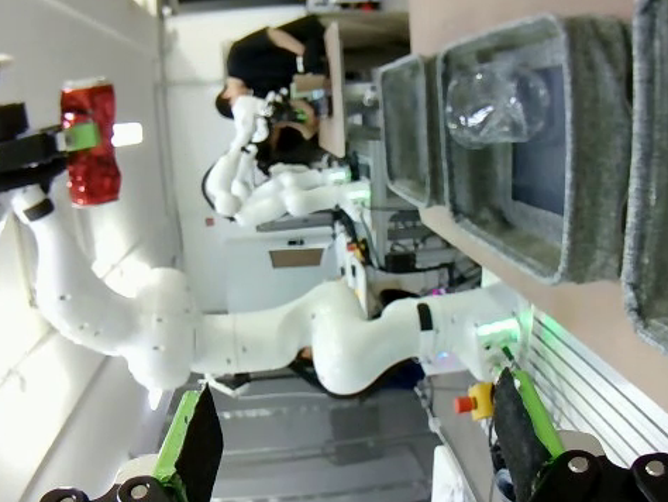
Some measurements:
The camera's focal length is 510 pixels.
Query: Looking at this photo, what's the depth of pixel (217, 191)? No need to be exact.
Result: 8 feet.
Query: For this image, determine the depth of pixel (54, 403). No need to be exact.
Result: 9 feet.
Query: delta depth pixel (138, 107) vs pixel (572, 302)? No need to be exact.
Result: 15 feet.
